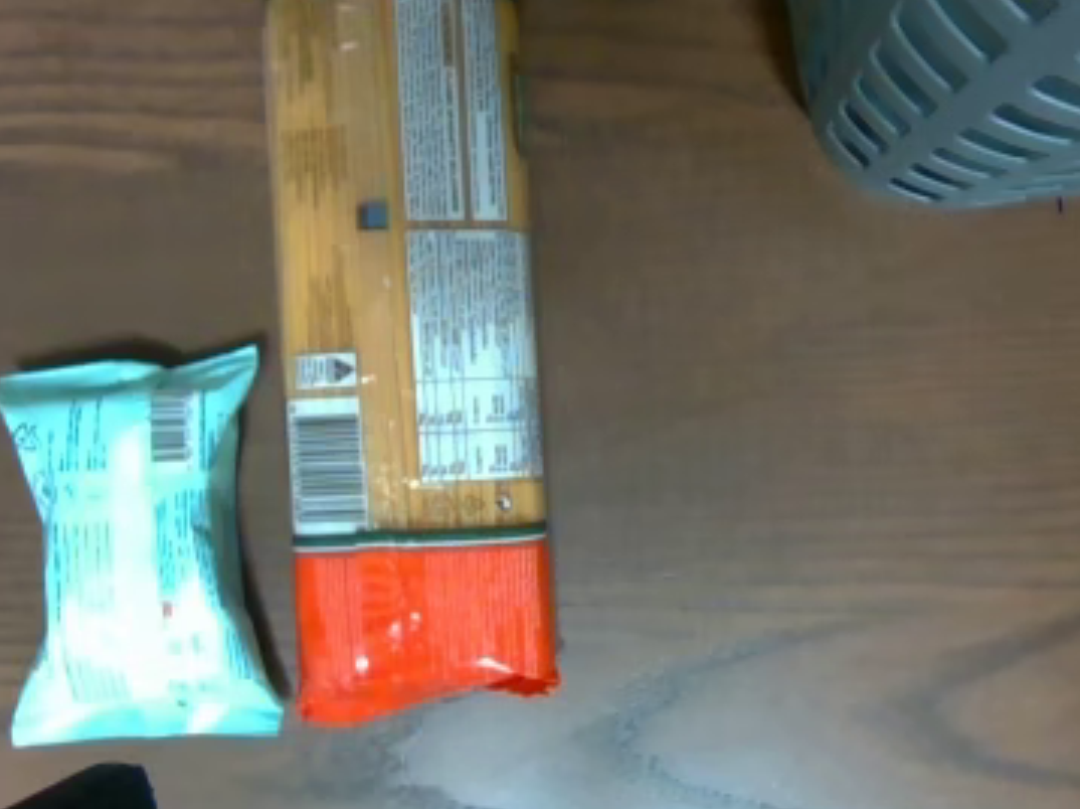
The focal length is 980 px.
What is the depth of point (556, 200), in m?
0.346
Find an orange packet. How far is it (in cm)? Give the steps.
Pixel: (405, 324)
Endpoints: (281, 328), (534, 314)
Size in the image = √((534 - 281)² + (328 - 314)²) = 253 px
Actual size ≈ 8.2 cm
Distance = focal length · actual size / size in the image = 980 · 8.2 / 253 = 31.8 cm
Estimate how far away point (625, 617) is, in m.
0.352
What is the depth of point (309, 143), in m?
0.310
